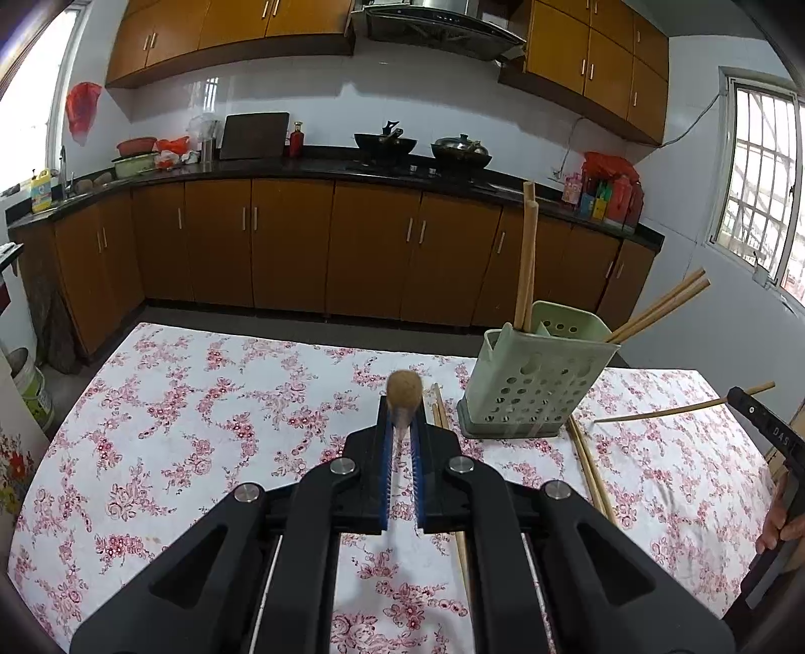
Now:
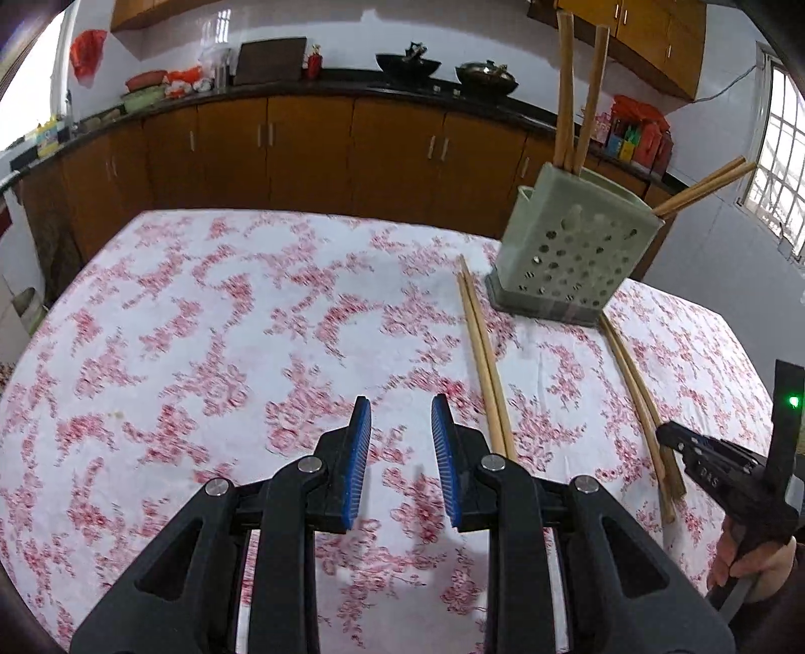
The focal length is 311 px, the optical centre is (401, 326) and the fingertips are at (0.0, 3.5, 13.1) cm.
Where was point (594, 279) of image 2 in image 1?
[555, 402]
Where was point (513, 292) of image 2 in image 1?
[481, 423]
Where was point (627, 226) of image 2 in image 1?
[583, 358]
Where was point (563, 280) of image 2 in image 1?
[526, 409]
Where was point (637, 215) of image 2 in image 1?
[593, 348]
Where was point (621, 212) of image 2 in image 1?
[577, 350]
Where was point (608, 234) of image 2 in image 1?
[565, 368]
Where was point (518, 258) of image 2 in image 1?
[483, 398]
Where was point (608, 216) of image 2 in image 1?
[564, 356]
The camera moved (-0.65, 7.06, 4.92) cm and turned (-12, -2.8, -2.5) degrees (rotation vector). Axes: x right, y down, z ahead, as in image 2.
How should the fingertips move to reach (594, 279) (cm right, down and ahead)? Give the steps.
Same point in image 1: (555, 402)
Lens distortion: too large to triangulate
Estimated depth: about 25.3 cm
Right of the camera: about 18.4 cm
Down from the camera: about -4.5 cm
From the fingertips = (right, down, depth) - fingertips = (18.4, -4.5, 25.3) - (0.0, 3.5, 13.1) = (18.4, -8.0, 12.2) cm
If I closed now, would that point be between the fingertips? no
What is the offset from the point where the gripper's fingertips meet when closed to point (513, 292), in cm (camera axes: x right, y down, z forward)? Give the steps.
Same point in image 1: (481, 423)
Lens distortion: too large to triangulate
Estimated depth: about 27.1 cm
Right of the camera: about 10.3 cm
Down from the camera: about -3.2 cm
From the fingertips = (right, down, depth) - fingertips = (10.3, -3.2, 27.1) - (0.0, 3.5, 13.1) = (10.3, -6.7, 14.0) cm
If I closed now, would that point be between the fingertips? no
